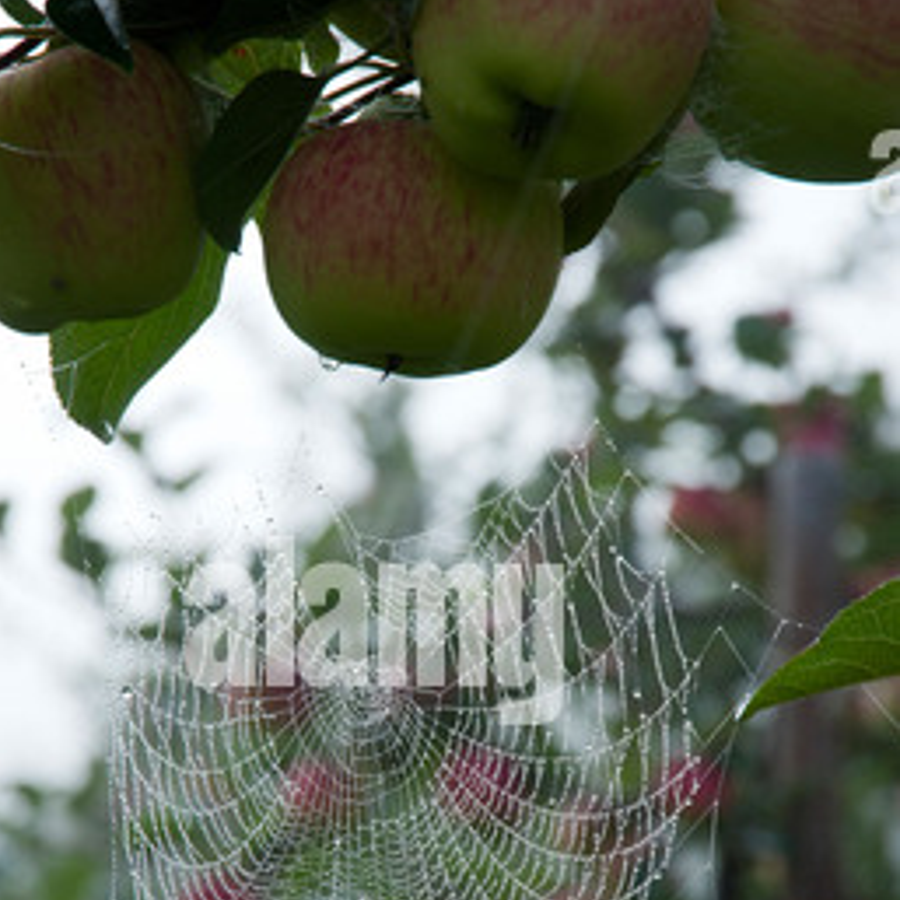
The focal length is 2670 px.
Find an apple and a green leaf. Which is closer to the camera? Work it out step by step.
Apple: pixel (404, 250), depth ≈ 63.1 cm
Green leaf: pixel (127, 351), depth ≈ 70.5 cm
Depths: 63.1 < 70.5
Closer: apple
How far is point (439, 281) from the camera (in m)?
0.632
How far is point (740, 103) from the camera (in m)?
0.624
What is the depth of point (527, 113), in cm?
60.7
